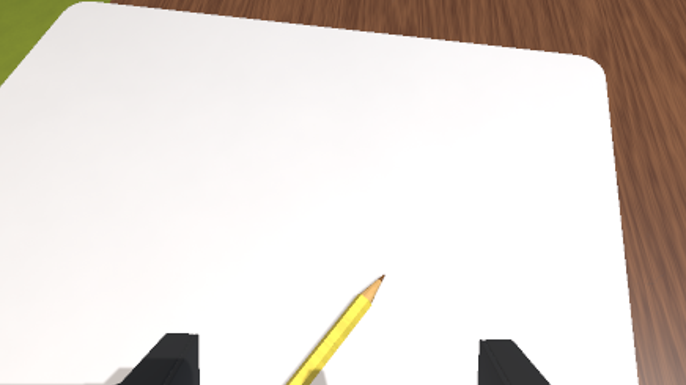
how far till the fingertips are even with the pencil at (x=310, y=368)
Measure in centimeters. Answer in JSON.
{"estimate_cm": 9.8}
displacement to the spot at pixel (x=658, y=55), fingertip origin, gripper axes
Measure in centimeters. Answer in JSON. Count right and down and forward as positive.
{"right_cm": 22.4, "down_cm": -9.4, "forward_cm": 22.5}
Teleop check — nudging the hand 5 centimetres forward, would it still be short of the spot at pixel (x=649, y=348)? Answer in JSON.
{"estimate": true}
